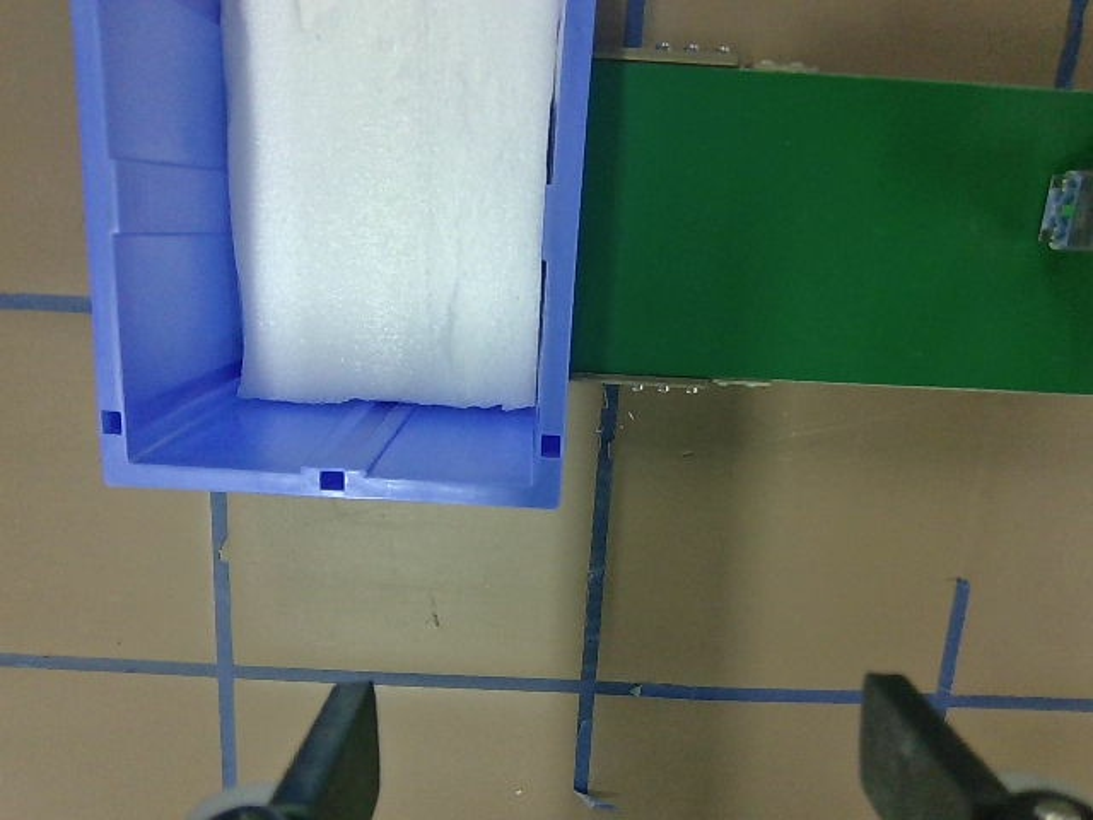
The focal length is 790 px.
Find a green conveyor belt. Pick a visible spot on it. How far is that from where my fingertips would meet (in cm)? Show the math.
Where the fingertips would meet: at (612, 697), depth ~ 16.0 cm
Green conveyor belt: at (788, 226), depth ~ 39.0 cm
Forward = object depth - fingertip depth = 39.0 - 16.0 = 23.0 cm
Right of the fingertips ~ 10.4 cm
Down from the fingertips ~ -15.0 cm
Straight-line distance = sqrt(forward**2 + right**2 + down**2) = sqrt(23.0**2 + 10.4**2 + (-15.0)**2) = 29.4 cm
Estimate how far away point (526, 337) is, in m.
0.440
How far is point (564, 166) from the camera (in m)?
0.319
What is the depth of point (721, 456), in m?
0.493
